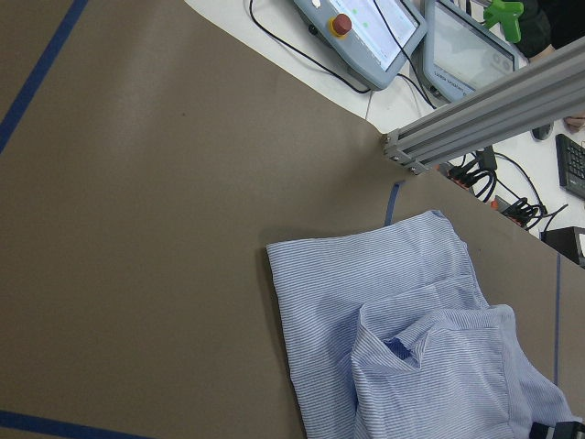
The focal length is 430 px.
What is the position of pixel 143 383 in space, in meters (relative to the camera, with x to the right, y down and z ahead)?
(-0.122, 0.134, 0.346)

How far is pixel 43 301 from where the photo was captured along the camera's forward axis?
0.321 metres

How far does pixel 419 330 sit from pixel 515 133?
0.248m

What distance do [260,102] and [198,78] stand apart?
0.071 meters

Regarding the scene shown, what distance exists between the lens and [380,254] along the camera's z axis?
20.05 inches

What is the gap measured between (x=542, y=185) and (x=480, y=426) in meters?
0.651

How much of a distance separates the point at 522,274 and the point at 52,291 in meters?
0.654

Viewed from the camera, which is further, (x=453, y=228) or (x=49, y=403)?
(x=453, y=228)

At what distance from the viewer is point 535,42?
100.4 cm

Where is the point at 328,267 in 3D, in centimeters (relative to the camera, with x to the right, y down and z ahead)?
(3.9, 5.2, 46.5)

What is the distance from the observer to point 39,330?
1.035 feet

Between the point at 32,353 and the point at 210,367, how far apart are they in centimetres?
14.0

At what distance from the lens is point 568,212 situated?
101.6 centimetres

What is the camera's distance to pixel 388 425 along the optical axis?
456 millimetres

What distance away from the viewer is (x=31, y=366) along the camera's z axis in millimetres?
308

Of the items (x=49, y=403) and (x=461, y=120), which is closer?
(x=49, y=403)

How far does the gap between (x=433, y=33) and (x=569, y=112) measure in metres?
0.474

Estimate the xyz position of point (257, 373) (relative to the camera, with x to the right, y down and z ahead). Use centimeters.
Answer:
(-3.3, 14.6, 40.2)

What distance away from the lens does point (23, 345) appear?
30.8 centimetres

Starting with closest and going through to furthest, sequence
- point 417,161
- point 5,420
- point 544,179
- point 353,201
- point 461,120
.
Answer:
point 5,420 → point 461,120 → point 353,201 → point 417,161 → point 544,179

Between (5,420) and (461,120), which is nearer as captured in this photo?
(5,420)

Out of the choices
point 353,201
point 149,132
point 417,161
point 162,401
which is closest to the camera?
point 162,401

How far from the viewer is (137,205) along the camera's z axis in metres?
0.373
